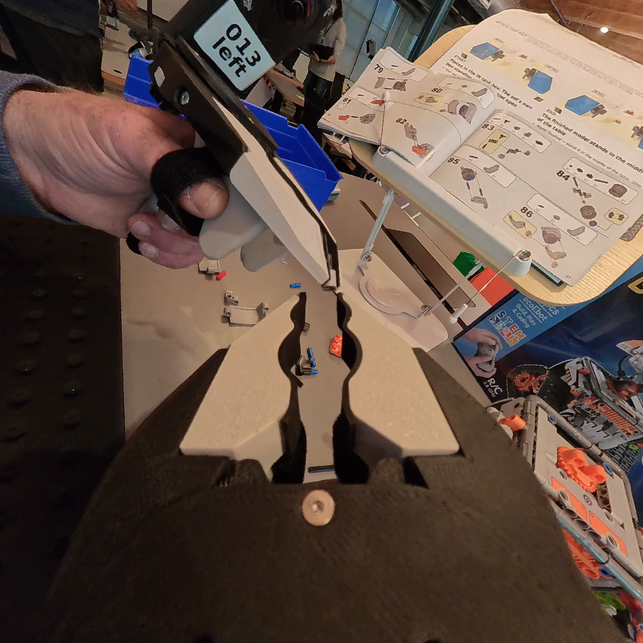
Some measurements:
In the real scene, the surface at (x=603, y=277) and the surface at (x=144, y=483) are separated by 15.2 inches, point to point.
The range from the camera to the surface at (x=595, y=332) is 11.7 inches.
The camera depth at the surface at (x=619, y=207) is 10.6 inches.
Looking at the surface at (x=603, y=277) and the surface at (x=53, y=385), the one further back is the surface at (x=603, y=277).
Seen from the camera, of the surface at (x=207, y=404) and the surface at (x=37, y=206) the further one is the surface at (x=37, y=206).
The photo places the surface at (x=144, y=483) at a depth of 2.2 inches.
